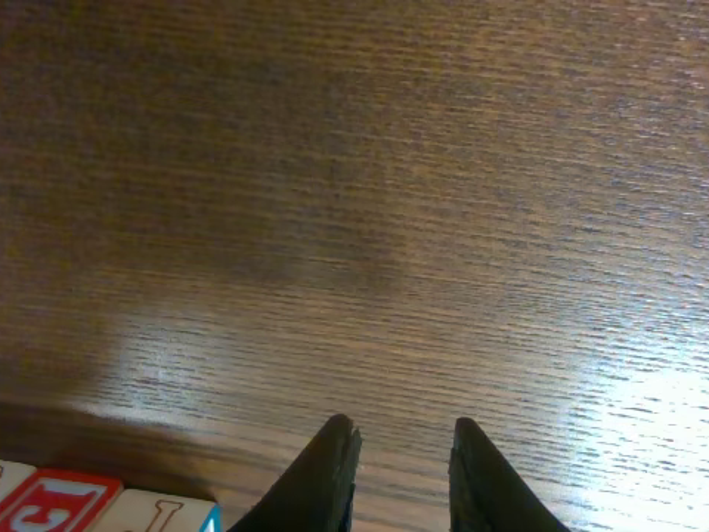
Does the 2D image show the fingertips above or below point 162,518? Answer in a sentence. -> The fingertips appear above point 162,518 in the 2D image.
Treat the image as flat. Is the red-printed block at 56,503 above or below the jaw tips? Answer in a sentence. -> In the image, the red-printed block at 56,503 is below the jaw tips.
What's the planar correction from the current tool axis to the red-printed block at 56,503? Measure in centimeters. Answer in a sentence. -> To center the red-printed block at 56,503 on the tool axis, the gripper moves 10 cm left and 5 cm down.
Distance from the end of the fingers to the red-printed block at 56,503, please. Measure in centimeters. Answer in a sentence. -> Right now, the red-printed block at 56,503 is 12 cm from the gripper tips.
